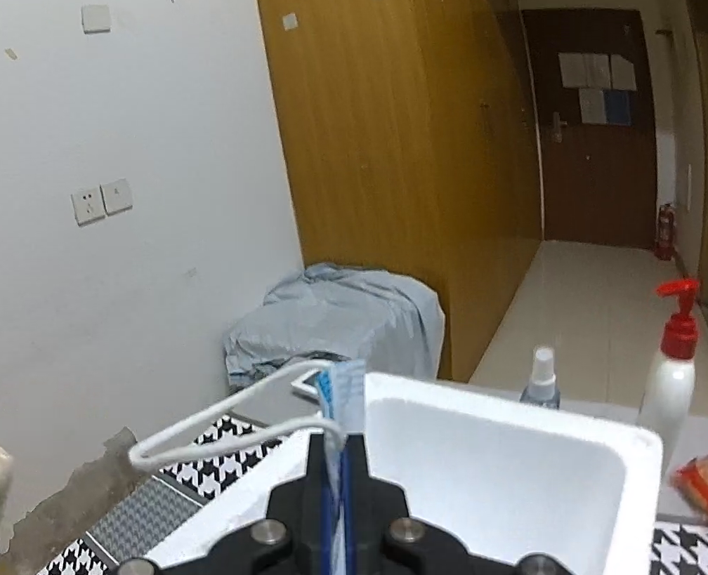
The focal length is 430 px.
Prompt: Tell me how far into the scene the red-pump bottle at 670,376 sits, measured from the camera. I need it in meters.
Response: 0.229 meters or so.

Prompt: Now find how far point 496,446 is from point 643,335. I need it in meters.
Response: roughly 2.243 meters

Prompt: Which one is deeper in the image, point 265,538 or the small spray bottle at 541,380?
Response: the small spray bottle at 541,380

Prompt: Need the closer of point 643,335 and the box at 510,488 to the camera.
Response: Pretty sure it's the box at 510,488.

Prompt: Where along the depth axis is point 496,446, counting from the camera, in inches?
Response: Estimated at 7.7 inches.

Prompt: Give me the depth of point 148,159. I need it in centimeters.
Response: Point 148,159 sits about 107.9 centimeters away.

